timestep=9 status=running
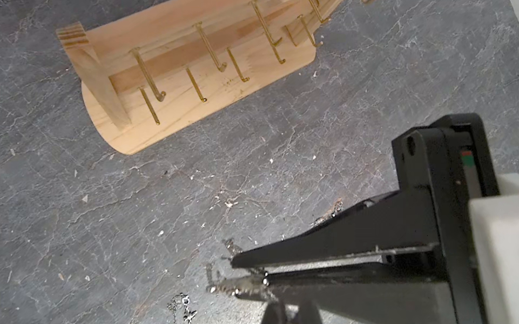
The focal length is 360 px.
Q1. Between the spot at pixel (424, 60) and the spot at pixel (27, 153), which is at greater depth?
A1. the spot at pixel (424, 60)

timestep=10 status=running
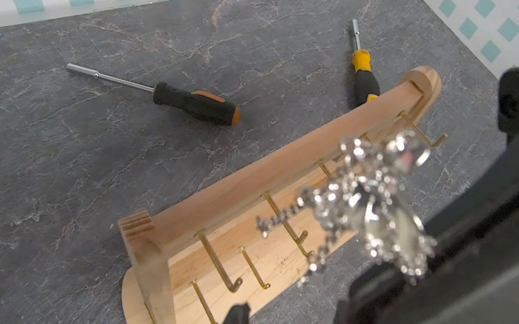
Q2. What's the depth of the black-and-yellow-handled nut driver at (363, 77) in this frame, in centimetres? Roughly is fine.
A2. ~48 cm

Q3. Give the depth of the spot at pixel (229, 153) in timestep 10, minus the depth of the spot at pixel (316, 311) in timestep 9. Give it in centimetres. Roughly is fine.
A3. 32 cm

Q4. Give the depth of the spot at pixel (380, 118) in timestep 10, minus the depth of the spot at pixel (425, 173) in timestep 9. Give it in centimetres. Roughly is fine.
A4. 11 cm

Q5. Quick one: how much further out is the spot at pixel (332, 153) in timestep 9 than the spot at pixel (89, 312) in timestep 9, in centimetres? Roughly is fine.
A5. ~7 cm

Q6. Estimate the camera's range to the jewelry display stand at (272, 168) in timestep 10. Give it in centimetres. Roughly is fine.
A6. ~20 cm

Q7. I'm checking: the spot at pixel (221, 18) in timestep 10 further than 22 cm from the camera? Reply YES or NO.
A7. YES

